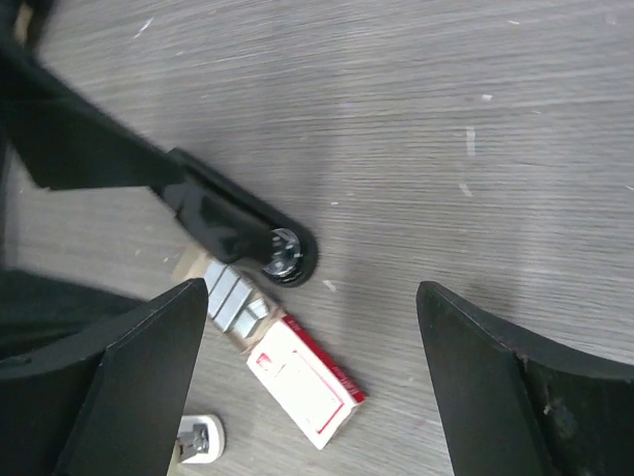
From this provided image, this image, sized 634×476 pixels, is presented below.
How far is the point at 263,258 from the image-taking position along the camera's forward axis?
0.778 feet

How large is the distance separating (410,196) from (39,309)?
0.18m

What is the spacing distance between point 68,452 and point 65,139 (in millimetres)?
167

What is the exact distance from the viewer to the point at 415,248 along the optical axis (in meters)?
0.23

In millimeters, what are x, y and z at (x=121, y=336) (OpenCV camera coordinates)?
(-44, 22, 92)

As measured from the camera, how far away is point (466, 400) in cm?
10.2

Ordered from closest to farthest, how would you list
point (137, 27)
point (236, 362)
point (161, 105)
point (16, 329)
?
point (16, 329) < point (236, 362) < point (161, 105) < point (137, 27)

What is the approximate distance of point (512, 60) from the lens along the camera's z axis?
0.701 feet

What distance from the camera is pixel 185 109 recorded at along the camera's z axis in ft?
1.07

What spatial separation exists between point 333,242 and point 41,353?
183mm

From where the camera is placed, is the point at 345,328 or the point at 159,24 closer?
the point at 345,328

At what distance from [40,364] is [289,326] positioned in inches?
7.01

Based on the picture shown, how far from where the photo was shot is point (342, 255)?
0.25 m

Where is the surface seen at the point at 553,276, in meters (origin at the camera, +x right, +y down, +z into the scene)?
(0.113, 0.018, 0.193)

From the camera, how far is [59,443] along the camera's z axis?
66 mm

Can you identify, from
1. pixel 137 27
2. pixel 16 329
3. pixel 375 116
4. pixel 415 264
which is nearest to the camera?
pixel 16 329

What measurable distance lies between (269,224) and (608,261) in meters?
0.18

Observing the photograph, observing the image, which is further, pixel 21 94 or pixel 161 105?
pixel 161 105

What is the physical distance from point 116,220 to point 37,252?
0.12 metres

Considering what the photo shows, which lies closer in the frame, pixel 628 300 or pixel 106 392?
pixel 106 392

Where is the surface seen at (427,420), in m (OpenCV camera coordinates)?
(0.058, 0.096, 0.212)

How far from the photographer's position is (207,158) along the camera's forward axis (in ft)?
1.01

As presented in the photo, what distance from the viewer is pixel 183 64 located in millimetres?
334
